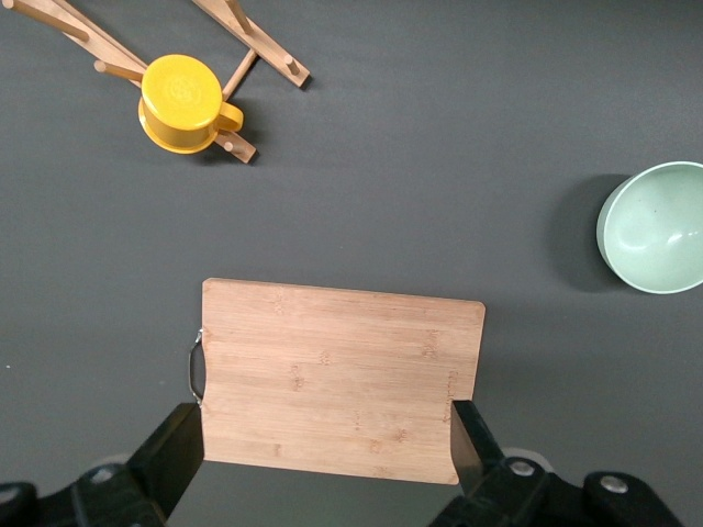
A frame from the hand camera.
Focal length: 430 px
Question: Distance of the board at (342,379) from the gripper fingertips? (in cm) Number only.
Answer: 35.7

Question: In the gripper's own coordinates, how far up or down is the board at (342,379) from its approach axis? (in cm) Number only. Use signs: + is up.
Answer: -10.2

